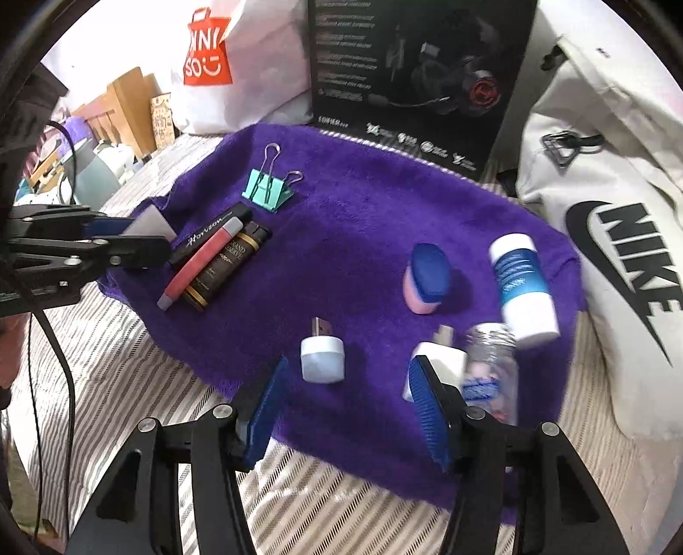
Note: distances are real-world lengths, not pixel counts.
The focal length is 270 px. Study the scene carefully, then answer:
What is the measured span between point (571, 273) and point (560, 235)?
0.034 metres

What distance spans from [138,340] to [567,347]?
0.303 m

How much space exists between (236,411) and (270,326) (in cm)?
9.3

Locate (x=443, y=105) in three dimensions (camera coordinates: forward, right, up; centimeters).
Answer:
(20.0, 9.4, 16.3)

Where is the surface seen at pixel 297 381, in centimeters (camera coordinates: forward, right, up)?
(14.5, -2.6, -6.0)

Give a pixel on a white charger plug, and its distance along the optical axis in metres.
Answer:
[439,356], 0.125 metres

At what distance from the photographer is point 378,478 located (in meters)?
0.112

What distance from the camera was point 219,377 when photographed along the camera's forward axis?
144 millimetres

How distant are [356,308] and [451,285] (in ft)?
0.227

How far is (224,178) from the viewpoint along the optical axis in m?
0.232

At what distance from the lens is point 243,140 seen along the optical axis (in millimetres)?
240

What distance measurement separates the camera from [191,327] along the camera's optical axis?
0.527ft

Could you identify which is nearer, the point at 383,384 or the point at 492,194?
the point at 383,384

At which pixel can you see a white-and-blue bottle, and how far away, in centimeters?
(522, 287), 13.8 centimeters

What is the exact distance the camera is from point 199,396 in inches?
5.63

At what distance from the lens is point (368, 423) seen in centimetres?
13.1

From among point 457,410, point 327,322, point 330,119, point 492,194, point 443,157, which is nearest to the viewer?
point 457,410

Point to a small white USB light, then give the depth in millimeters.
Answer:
(322, 359), 131 millimeters

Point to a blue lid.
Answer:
[427, 278]

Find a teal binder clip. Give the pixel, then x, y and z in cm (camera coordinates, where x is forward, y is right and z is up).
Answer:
(267, 189), at (20.9, -6.1, 7.4)

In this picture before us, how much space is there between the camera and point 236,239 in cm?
18.8

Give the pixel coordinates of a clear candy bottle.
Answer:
[491,370]

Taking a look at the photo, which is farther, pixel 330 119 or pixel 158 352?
pixel 330 119
